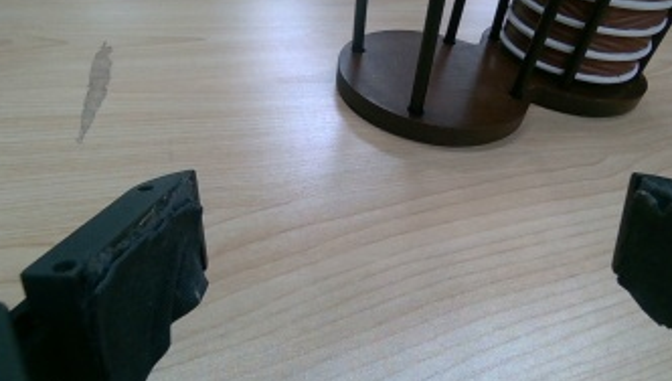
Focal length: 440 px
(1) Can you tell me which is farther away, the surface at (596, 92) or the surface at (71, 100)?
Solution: surface at (596, 92)
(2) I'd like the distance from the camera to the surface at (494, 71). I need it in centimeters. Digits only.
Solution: 25.0
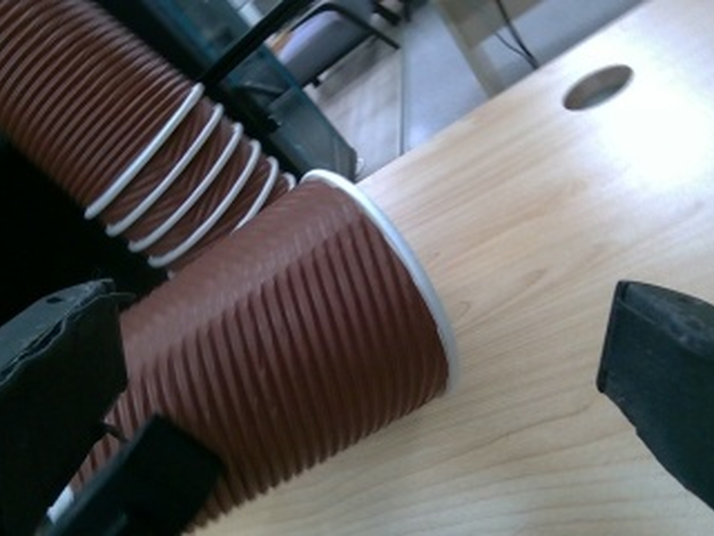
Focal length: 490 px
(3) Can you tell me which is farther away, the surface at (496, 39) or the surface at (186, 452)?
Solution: surface at (496, 39)
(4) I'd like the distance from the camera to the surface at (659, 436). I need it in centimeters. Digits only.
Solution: 8.3
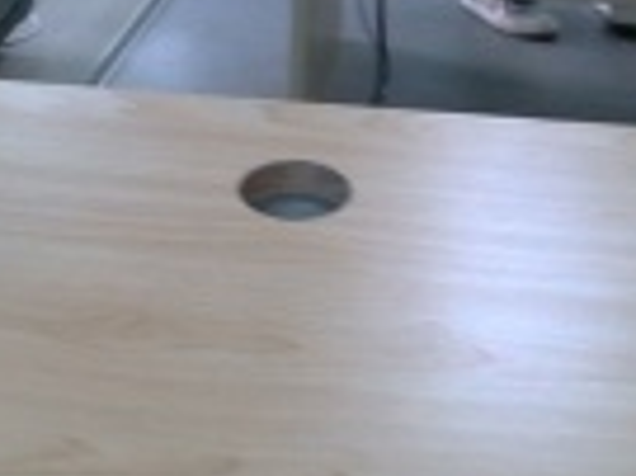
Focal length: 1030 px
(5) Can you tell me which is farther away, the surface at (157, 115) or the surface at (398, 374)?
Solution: surface at (157, 115)
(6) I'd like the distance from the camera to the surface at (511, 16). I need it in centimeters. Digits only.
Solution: 232.2
